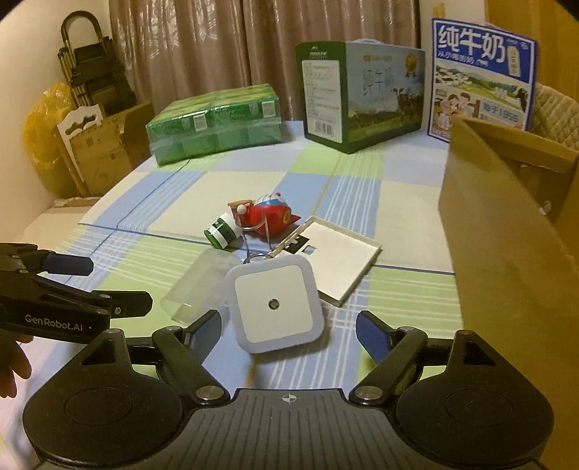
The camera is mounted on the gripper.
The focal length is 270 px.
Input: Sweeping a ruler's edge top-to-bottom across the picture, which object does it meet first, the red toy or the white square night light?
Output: the red toy
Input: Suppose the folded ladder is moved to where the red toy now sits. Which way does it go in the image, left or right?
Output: right
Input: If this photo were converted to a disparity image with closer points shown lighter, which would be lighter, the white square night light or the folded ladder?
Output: the white square night light
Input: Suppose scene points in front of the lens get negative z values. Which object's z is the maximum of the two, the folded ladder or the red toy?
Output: the red toy
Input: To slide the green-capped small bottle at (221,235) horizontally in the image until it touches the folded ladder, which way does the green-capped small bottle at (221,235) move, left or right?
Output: left
